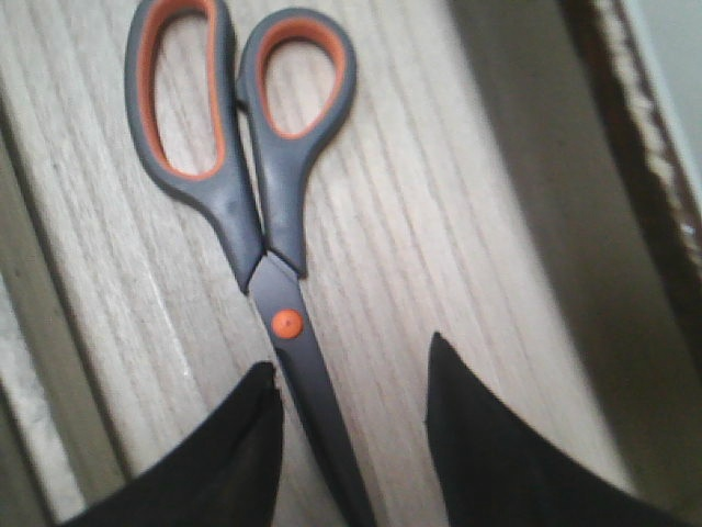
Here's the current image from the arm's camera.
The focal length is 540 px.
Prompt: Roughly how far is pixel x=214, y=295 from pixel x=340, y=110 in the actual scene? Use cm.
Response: Approximately 8.0 cm.

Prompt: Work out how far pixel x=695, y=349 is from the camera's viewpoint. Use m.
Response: Approximately 0.135 m.

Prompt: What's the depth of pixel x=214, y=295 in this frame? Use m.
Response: Approximately 0.184 m.

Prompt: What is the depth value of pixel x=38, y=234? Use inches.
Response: Approximately 6.7 in.

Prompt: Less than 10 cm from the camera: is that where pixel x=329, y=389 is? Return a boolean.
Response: False

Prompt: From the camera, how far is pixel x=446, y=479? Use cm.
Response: Approximately 10.4 cm.

